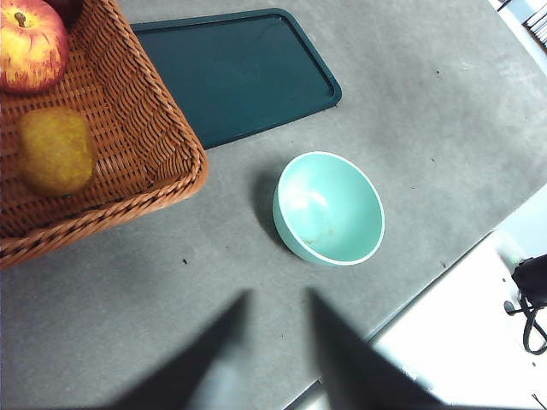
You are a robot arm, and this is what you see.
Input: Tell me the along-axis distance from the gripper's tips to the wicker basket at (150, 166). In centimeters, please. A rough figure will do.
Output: Around 24 cm forward.
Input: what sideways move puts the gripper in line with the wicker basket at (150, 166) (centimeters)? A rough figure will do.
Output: About 12 cm to the left.
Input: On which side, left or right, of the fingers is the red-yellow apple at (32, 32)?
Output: My answer: left.
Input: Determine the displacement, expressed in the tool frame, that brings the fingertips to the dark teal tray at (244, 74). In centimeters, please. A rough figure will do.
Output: The hand-frame displacement from the fingertips to the dark teal tray at (244, 74) is 4 cm to the left, 5 cm up and 39 cm forward.
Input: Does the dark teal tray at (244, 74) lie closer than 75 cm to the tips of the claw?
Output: Yep.
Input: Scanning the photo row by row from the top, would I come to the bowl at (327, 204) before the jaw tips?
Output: Yep.
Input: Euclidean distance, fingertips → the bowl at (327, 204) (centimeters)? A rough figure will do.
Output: Roughly 33 cm.
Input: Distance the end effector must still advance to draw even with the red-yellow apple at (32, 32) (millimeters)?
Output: About 217 mm.
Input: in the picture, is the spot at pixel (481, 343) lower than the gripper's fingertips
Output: Yep.
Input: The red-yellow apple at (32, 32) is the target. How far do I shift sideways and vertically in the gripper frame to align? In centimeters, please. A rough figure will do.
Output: It's 19 cm to the left and 9 cm up.
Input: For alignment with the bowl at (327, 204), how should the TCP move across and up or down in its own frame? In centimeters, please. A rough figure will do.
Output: Aligning the claw with the bowl at (327, 204) in the gripper frame takes 5 cm to the right and 8 cm down.
